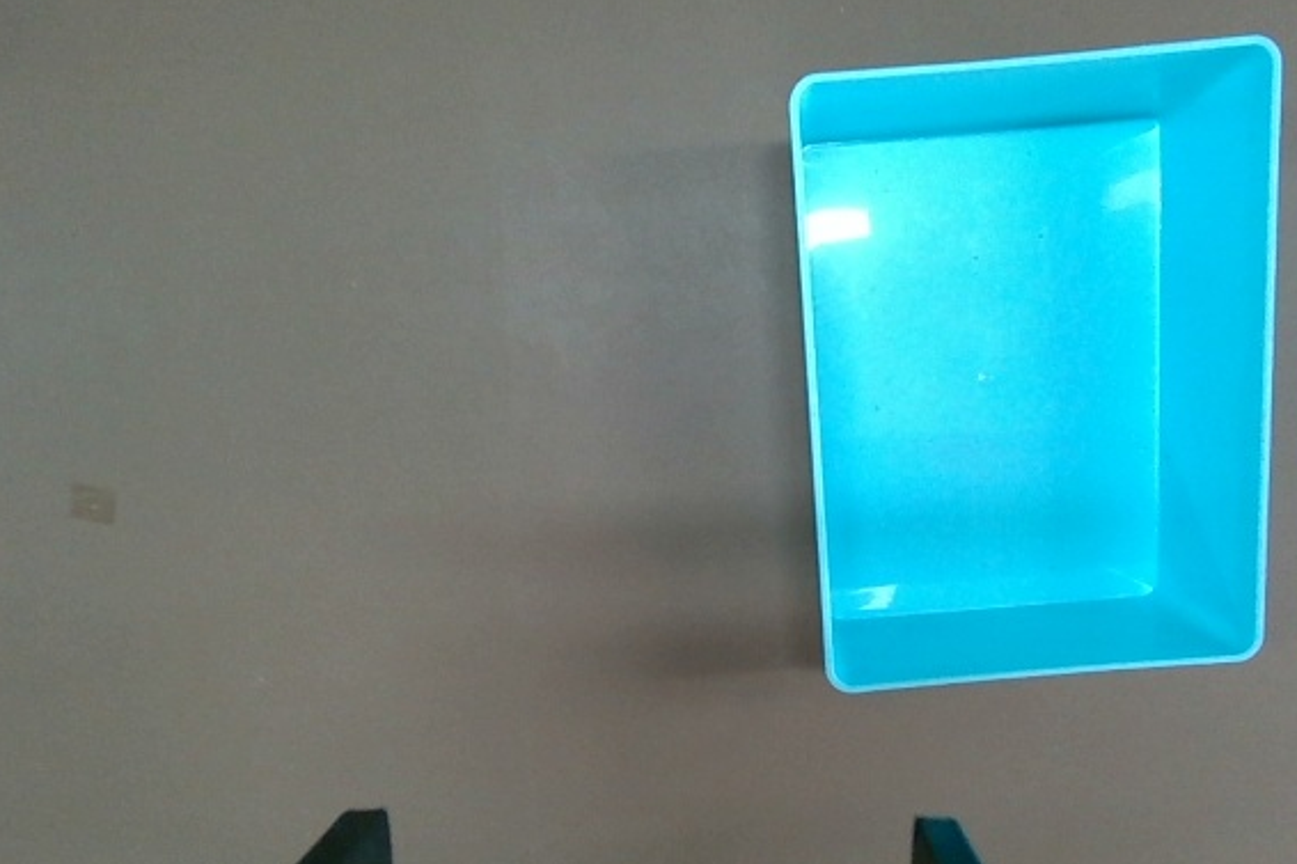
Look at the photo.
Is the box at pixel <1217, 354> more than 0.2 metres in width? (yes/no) yes
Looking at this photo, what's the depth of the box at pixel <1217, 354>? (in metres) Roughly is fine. 0.50 metres
